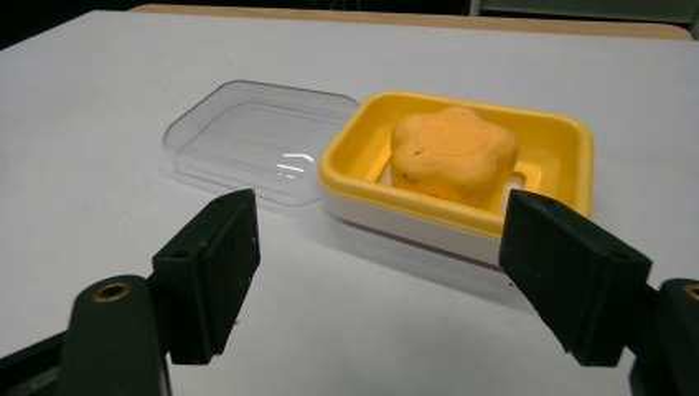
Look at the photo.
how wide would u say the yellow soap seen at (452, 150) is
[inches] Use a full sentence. The real-world width of the yellow soap seen at (452, 150) is close to 2.4 inches.
